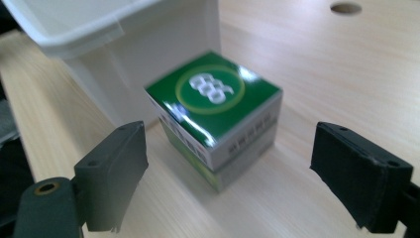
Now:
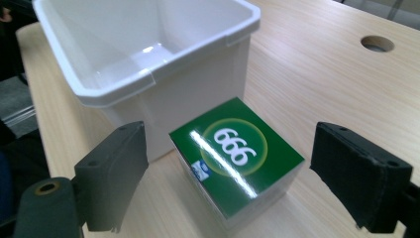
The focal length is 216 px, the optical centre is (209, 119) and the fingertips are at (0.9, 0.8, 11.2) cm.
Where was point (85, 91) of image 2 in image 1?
[46, 39]
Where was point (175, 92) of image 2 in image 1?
[147, 48]
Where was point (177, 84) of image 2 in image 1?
[148, 38]
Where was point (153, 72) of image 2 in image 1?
[118, 18]
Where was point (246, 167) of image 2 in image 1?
[225, 103]
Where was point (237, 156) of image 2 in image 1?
[215, 95]
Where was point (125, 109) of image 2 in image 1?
[94, 63]
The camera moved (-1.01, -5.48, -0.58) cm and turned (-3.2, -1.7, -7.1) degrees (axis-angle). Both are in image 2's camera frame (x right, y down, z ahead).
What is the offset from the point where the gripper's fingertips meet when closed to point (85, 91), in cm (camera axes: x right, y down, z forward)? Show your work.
Match in image 1: (46, 39)
Lens distortion: small
Corrected for the turn = (46, 39) rotated by (3.2, 1.7, 7.1) degrees = (64, 7)
Shift in y = 7 - 91 = -84 px
Pixels from centre = 7 - 119 = -112 px
Depth = (focal length × move down - pixels from centre × move ahead) / shift = (216 × (-5.48) - (-112) × (-0.58)) / (-84) = (-1183.68 - 64.96) / (-84) = -1248.64 / (-84) = 14.9 cm
Right of the camera = (x - centre x) × depth / focal length = (85 - 209) × 14.9 / 216 = -8.6 cm
Down from the camera = (y - centre y) × depth / focal length = (91 - 119) × 14.9 / 216 = -1.9 cm
Offset = (right, down, depth) - fingertips = (-8.6, -1.9, 14.9) - (0.9, 0.8, 11.2) = (-9.5, -2.7, 3.7) cm
Between the fingers? no
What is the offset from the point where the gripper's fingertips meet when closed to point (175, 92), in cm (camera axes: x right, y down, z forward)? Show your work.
Match in image 1: (147, 48)
Lens distortion: small
Corrected for the turn = (147, 48) rotated by (3.2, 1.7, 7.1) degrees = (163, 28)
Shift in y = 28 - 92 = -64 px
Pixels from centre = 28 - 119 = -91 px
Depth = (focal length × move down - pixels from centre × move ahead) / shift = (216 × (-5.48) - (-91) × (-0.58)) / (-64) = (-1183.68 - 52.78) / (-64) = -1236.46 / (-64) = 19.3 cm
Right of the camera = (x - centre x) × depth / focal length = (175 - 209) × 19.3 / 216 = -3.0 cm
Down from the camera = (y - centre y) × depth / focal length = (92 - 119) × 19.3 / 216 = -2.4 cm
Offset = (right, down, depth) - fingertips = (-3.0, -2.4, 19.3) - (0.9, 0.8, 11.2) = (-3.9, -3.2, 8.1) cm
Between the fingers? no
